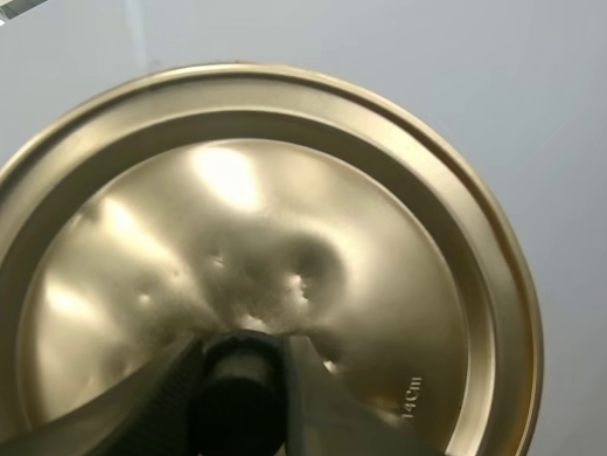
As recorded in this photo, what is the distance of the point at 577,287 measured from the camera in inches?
16.11

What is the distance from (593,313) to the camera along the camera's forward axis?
419 mm

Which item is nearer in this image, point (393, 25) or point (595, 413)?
point (393, 25)

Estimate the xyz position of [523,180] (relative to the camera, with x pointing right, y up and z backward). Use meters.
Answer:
(0.186, 0.040, -0.388)

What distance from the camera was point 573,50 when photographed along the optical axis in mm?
383

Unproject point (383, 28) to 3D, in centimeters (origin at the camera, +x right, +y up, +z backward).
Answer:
(6.5, 16.2, -37.5)

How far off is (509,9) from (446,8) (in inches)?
2.04

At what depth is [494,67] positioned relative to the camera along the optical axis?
0.381 m

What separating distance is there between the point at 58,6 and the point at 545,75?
402 millimetres

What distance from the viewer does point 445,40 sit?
37.8cm

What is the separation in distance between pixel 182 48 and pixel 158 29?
25 mm

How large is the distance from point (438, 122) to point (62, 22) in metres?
0.317

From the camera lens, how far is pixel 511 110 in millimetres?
384

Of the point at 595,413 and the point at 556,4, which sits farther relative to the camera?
the point at 595,413

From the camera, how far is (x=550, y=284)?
40.5cm

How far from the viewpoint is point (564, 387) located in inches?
16.91
